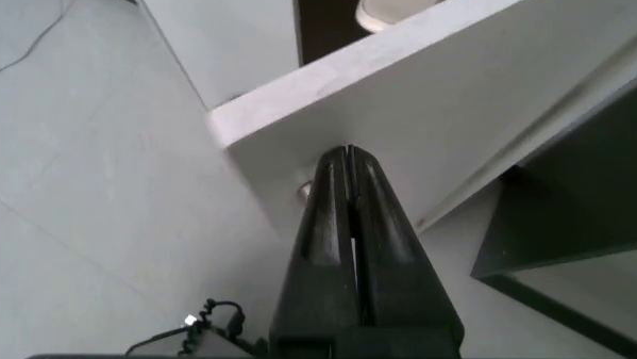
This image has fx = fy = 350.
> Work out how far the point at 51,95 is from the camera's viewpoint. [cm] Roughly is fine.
106 centimetres
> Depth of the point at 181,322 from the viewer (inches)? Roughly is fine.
33 inches
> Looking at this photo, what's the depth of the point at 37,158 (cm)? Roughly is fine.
99 centimetres
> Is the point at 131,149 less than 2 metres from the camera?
Yes
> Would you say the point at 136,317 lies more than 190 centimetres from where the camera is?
No
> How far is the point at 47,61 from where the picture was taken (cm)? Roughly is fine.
111 centimetres
